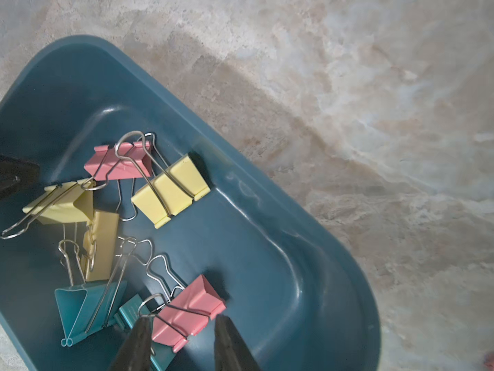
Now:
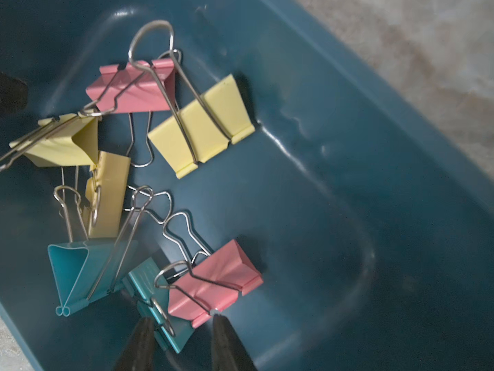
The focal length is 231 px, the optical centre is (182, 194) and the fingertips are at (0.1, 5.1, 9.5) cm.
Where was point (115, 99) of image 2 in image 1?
[106, 175]
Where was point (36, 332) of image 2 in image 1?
[44, 363]
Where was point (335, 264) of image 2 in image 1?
[277, 288]
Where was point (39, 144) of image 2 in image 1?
[48, 209]
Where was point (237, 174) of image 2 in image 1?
[200, 223]
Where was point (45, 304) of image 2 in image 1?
[50, 339]
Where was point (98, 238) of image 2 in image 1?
[94, 281]
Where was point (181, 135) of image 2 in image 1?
[156, 198]
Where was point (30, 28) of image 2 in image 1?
[42, 126]
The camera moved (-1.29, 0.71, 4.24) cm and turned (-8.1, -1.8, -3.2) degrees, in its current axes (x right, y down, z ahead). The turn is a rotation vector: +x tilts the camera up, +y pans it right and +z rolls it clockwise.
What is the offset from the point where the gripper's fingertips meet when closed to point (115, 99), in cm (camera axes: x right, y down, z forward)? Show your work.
Same point in image 1: (106, 175)
Lens distortion: small, but non-square pixels can throw off triangulation
Depth by eye ≈ 13.5 cm
Right of the camera ≈ -3.9 cm
Down from the camera ≈ -5.2 cm
Offset = (right, down, depth) - fingertips = (-3.9, -5.2, 13.5) - (0.1, 5.1, 9.5) = (-4.0, -10.3, 4.0) cm
Would the fingertips close on that exact spot? no
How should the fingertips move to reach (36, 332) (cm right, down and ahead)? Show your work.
Same point in image 1: (44, 363)
Lens distortion: small, but non-square pixels can throw off triangulation
Depth by eye ≈ 11.1 cm
Right of the camera ≈ -7.0 cm
Down from the camera ≈ 6.2 cm
Offset = (right, down, depth) - fingertips = (-7.0, 6.2, 11.1) - (0.1, 5.1, 9.5) = (-7.1, 1.1, 1.6) cm
Would the fingertips close on that exact spot? no
